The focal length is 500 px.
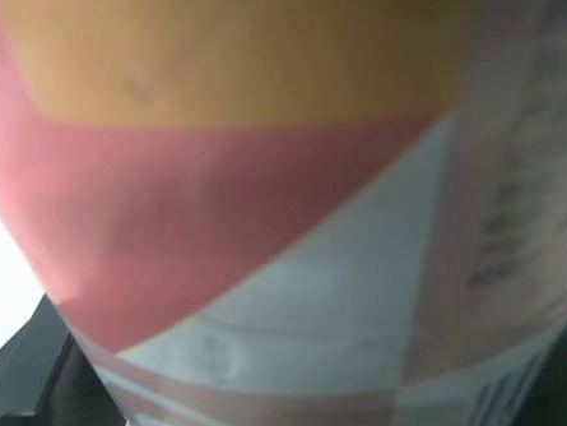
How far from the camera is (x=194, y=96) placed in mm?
40

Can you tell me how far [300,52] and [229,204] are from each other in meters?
0.01

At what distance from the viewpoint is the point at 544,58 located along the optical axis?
0.04 m

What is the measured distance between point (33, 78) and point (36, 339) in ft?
0.12

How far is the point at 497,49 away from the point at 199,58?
2.3 cm

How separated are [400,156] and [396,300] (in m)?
0.02

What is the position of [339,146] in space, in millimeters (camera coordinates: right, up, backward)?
(4, 5, -41)

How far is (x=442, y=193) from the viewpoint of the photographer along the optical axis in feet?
0.15

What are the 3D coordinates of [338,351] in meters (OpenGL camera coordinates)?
(0.006, -0.015, -0.052)

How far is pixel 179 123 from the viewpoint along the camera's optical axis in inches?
1.62

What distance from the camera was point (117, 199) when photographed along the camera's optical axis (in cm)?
4.6

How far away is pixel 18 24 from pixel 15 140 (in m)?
0.01

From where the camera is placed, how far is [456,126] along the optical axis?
42mm

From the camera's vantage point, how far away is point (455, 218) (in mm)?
46

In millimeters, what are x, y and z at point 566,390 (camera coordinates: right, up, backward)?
(36, -22, -63)

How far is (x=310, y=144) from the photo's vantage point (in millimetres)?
41

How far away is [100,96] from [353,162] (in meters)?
0.02

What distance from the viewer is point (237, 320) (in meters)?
0.05
